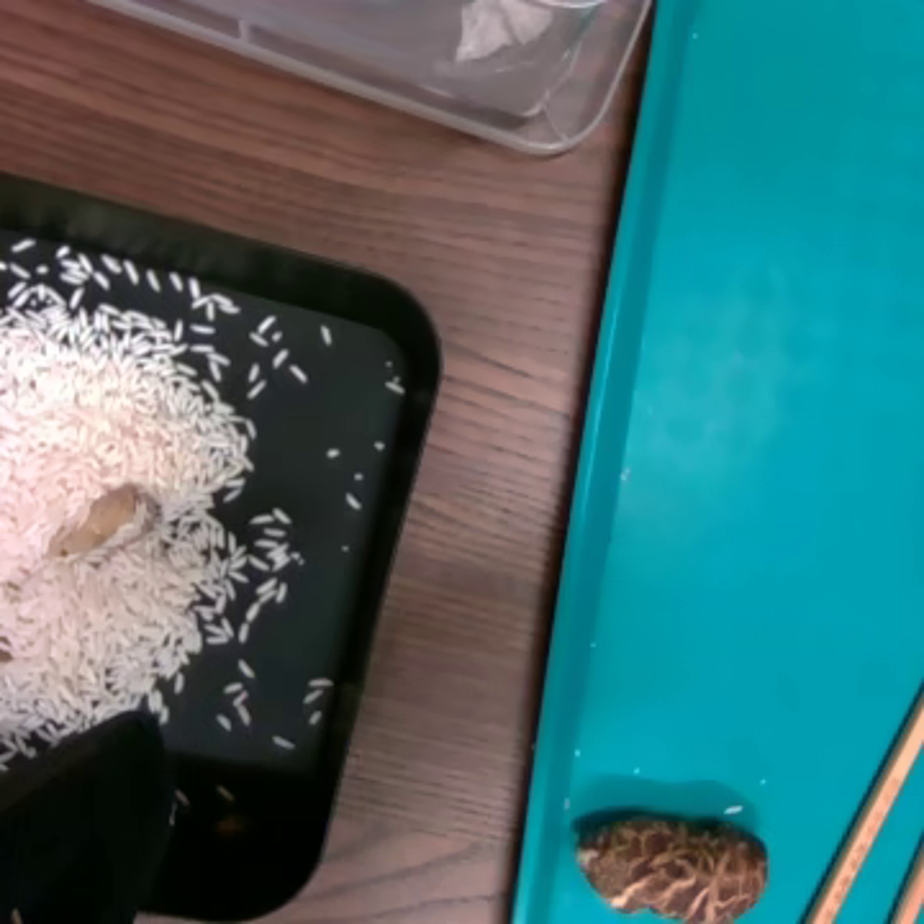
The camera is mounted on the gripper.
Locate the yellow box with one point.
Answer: Not in this picture.
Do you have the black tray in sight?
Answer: Yes.
